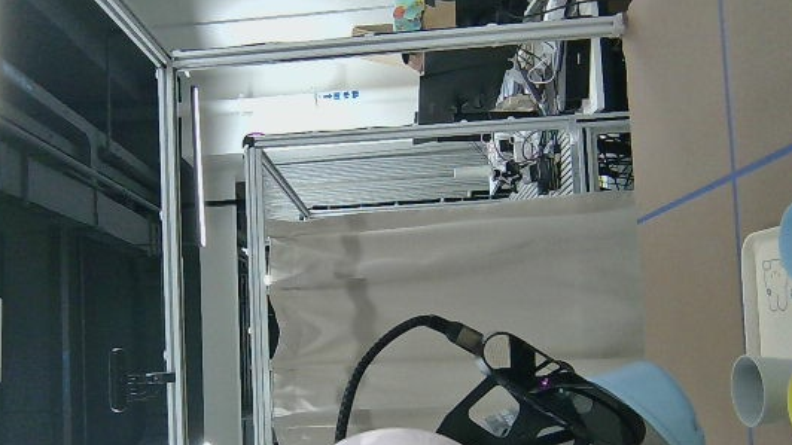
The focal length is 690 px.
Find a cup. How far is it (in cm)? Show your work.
Position in the image: (758, 378)
Endpoints: (766, 423), (771, 357)
Apparent size = √((771 - 766)² + (423 - 357)²) = 66 px
Real size ≈ 6.8 cm
Depth = focal length × real size / apparent size = 690 × 6.8 / 66 = 71.1 cm
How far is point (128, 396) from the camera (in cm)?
134.7
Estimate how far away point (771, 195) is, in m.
0.831
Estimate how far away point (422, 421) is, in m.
1.939
